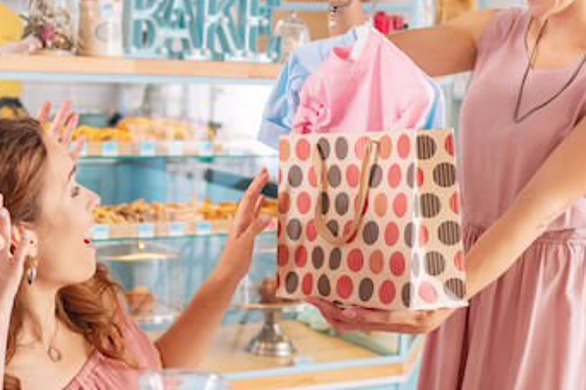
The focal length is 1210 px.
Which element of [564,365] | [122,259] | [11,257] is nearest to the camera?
[11,257]

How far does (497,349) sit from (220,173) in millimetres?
1428

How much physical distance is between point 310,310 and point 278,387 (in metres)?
0.39

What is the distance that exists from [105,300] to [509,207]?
753 millimetres

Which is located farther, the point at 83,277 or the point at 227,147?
the point at 227,147

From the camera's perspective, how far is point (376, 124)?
7.36 ft

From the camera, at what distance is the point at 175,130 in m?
3.47

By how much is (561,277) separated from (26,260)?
0.96 metres

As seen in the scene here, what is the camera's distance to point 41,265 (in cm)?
205

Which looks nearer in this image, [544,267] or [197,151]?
[544,267]

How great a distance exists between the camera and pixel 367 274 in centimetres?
200

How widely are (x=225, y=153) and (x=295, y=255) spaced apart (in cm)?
144

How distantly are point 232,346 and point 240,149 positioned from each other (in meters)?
0.59

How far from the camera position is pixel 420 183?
1.94m

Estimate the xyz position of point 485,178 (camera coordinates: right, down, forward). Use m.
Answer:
(0.36, -0.03, 2.28)

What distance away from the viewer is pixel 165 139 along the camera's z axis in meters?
3.41

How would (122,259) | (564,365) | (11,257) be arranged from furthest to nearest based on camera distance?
(122,259), (564,365), (11,257)

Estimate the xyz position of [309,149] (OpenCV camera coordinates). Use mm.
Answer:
(27, -76, 2042)

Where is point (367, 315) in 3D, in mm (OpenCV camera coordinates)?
(126, 204, 2054)

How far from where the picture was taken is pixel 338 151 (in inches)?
79.2

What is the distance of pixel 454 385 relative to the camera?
2.36m

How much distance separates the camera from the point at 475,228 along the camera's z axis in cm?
229
